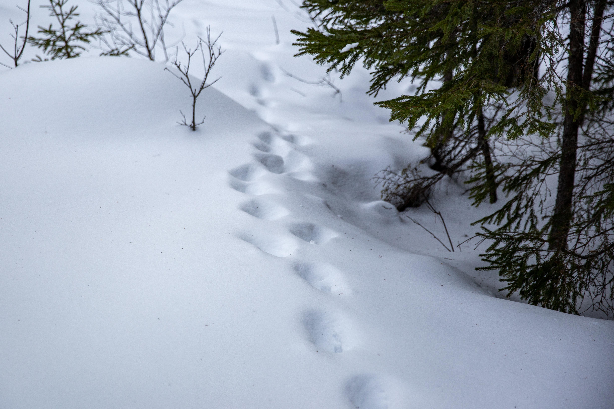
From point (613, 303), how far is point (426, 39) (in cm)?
246

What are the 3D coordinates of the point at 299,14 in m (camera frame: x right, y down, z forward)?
(-0.22, -5.59, 10.33)

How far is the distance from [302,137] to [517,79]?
3.02 metres

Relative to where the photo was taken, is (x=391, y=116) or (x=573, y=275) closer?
(x=391, y=116)

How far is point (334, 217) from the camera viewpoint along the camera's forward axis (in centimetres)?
331

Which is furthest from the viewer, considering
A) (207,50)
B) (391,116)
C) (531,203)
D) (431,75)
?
(207,50)

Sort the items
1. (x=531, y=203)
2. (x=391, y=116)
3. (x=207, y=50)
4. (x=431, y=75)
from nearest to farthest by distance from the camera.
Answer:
(x=391, y=116)
(x=431, y=75)
(x=531, y=203)
(x=207, y=50)

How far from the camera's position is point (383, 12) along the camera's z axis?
3316mm

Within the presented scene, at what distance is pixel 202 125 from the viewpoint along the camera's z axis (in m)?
3.81

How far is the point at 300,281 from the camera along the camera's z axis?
1.98 meters

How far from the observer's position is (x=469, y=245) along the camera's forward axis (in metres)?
4.10

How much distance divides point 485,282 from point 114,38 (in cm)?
990

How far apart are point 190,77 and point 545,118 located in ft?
15.6

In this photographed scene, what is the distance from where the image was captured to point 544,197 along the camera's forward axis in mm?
4652

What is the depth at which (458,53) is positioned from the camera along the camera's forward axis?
2432 mm

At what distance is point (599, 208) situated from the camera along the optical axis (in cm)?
271

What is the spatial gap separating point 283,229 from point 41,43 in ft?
17.1

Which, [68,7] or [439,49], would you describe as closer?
[439,49]

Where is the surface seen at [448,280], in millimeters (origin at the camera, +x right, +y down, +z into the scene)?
(975, 524, 2418)

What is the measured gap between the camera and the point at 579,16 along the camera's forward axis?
2451 mm

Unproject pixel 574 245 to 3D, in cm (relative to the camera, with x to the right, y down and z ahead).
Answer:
(194, 30, 255)

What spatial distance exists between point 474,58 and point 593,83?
2.54 metres

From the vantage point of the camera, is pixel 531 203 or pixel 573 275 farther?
pixel 531 203
